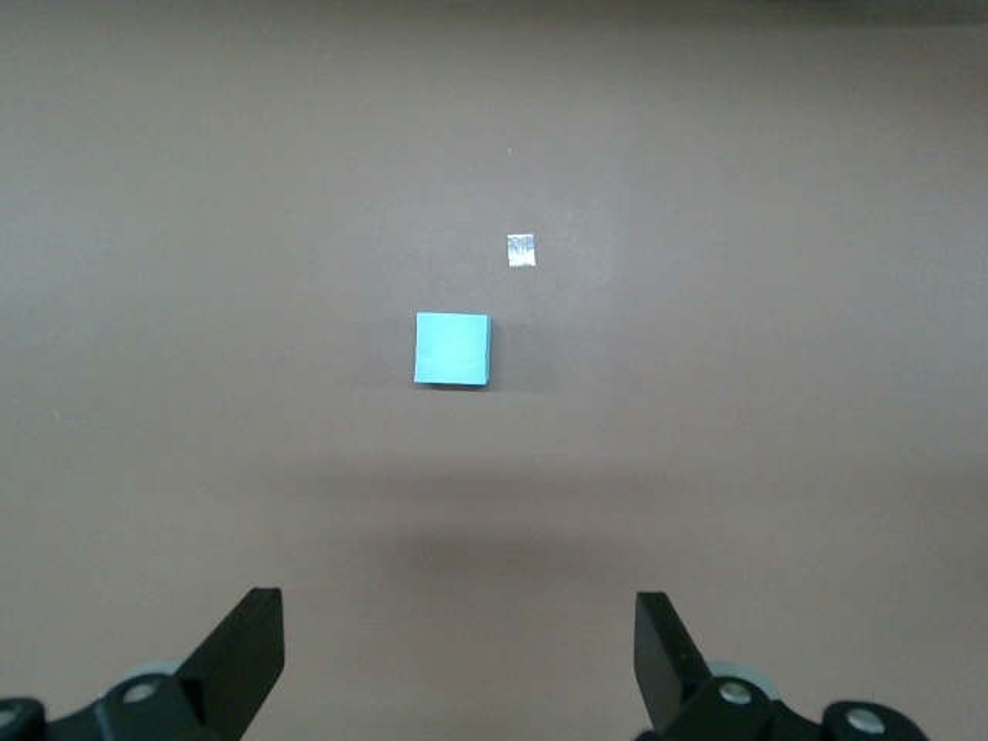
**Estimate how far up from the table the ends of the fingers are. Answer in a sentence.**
The fingertips are 41.1 cm off the table.

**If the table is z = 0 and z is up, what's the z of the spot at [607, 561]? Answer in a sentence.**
Relative to the table, the height of the spot at [607, 561] is 0.0 cm.

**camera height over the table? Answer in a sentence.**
The camera is 57.2 cm above the table.

